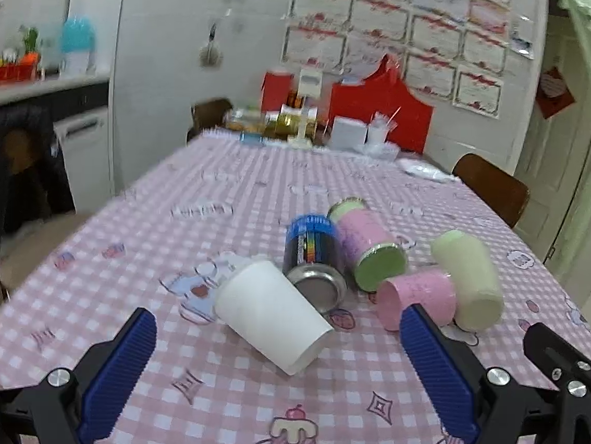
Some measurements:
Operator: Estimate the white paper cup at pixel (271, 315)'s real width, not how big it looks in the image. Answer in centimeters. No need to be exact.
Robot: 6 centimeters
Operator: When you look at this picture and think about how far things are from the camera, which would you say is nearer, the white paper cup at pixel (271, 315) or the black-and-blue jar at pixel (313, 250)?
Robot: The white paper cup
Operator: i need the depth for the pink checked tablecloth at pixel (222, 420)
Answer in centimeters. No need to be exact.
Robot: 20 centimeters
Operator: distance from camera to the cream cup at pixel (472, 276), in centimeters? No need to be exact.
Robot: 31 centimeters
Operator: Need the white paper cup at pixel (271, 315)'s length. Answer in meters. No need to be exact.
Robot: 0.10 meters
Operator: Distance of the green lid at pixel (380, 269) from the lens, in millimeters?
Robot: 348 millimeters
